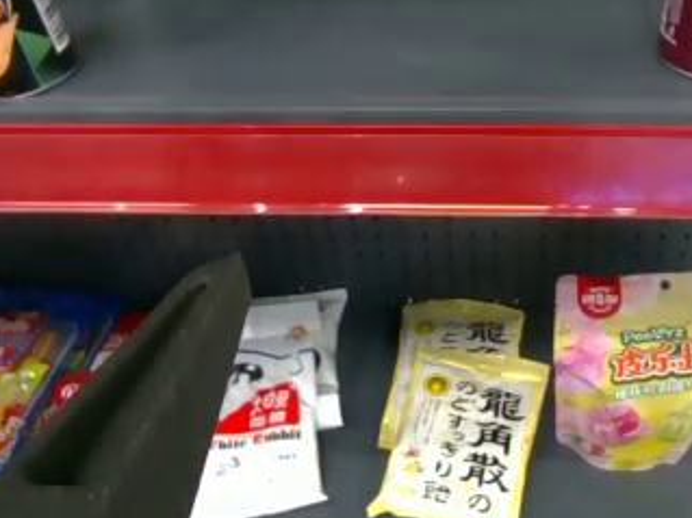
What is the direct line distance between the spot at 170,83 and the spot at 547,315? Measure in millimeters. I get 533 mm.
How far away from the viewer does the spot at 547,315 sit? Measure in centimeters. Depth: 77.4 cm.
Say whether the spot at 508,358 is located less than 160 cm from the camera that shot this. Yes
